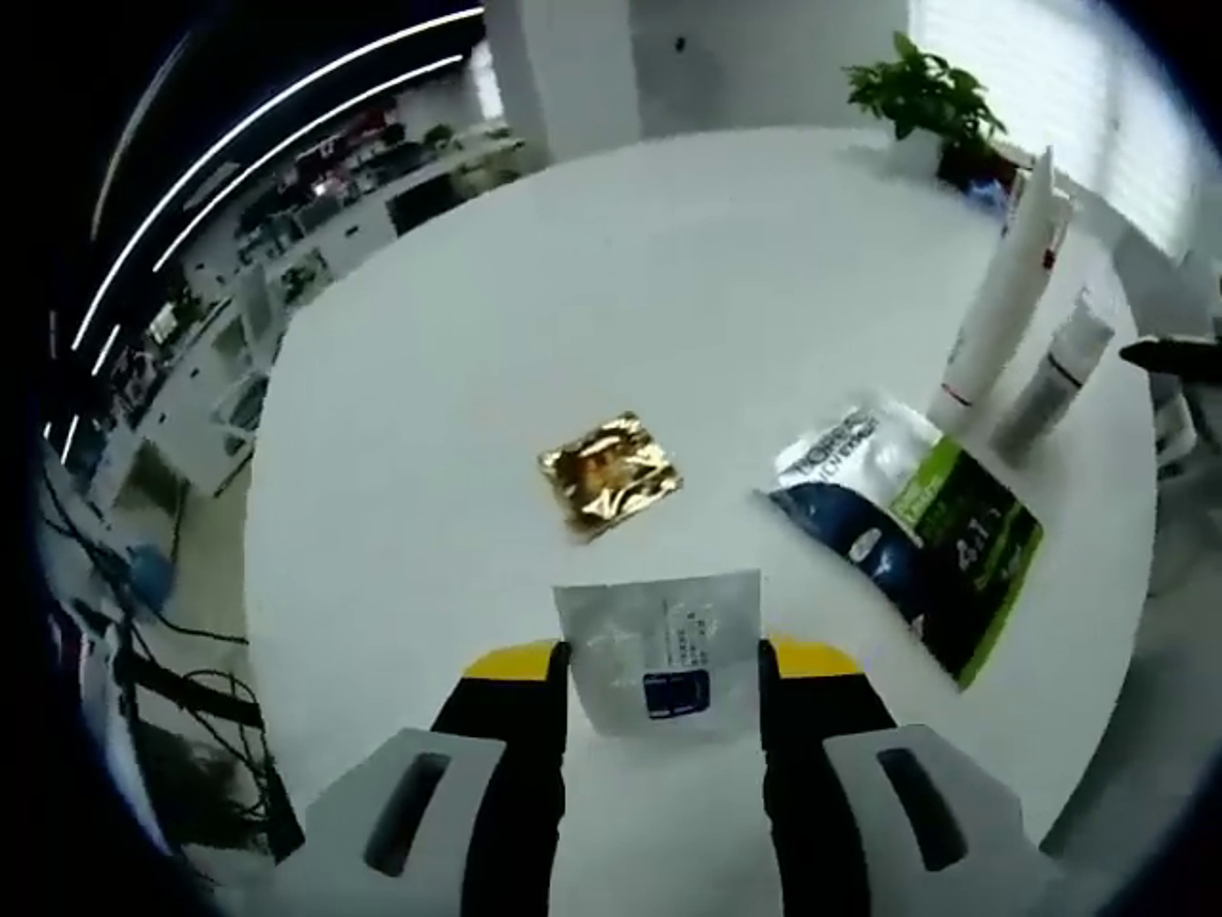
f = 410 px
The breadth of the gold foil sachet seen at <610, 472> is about 6.2 cm.
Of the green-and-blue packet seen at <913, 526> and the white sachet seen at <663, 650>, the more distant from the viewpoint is the green-and-blue packet.
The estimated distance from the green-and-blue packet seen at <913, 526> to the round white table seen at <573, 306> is 30.4 cm.
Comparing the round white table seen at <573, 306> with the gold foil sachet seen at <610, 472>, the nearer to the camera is the gold foil sachet.
